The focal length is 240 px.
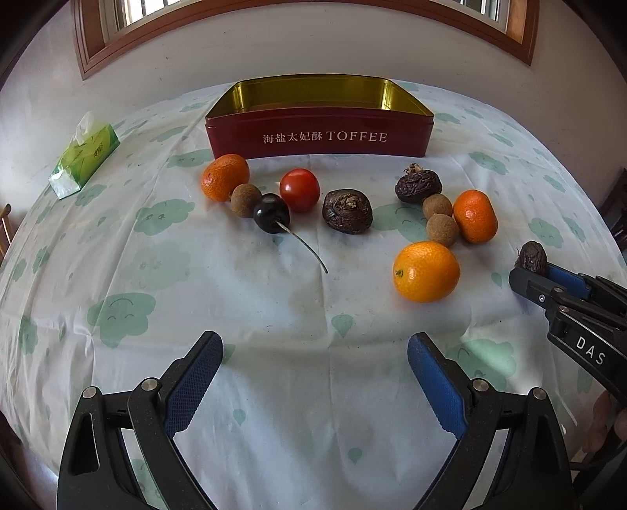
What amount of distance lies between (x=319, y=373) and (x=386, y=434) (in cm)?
4.8

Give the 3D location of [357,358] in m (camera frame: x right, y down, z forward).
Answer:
(0.022, 0.049, 0.119)

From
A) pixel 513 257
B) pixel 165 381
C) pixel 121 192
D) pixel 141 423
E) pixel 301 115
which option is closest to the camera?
pixel 141 423

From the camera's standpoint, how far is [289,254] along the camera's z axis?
155 millimetres

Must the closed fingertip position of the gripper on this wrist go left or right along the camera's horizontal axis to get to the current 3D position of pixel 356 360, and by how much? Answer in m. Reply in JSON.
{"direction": "right", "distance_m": 0.022}

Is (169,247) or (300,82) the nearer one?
(169,247)

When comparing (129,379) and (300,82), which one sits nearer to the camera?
(129,379)

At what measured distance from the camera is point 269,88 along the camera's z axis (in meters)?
0.291

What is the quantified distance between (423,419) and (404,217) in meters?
0.142

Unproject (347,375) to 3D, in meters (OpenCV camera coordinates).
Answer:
(0.016, 0.056, 0.114)

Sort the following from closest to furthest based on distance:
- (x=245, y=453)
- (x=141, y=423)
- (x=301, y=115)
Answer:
(x=141, y=423) < (x=245, y=453) < (x=301, y=115)

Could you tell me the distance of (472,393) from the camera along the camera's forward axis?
61 millimetres

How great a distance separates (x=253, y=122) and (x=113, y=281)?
7.24 inches

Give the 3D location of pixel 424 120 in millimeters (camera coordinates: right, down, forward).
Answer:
(109, -145, 191)

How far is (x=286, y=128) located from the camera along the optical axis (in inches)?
7.74

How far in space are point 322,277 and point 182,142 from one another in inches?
10.96

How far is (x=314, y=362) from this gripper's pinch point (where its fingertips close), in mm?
20

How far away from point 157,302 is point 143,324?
0.062 feet

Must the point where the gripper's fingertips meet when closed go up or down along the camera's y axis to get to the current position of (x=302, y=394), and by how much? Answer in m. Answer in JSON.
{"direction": "down", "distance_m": 0.029}

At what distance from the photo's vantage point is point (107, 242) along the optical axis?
0.547 feet

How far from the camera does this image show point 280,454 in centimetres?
9.0

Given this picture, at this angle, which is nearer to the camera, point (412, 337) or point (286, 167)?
point (412, 337)

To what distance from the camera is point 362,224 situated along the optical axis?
0.155 metres

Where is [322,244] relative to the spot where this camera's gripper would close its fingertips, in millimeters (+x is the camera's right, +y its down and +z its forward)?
(5, -49, 29)

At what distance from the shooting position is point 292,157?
220mm

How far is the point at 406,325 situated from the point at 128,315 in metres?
0.183

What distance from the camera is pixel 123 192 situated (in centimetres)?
20.8
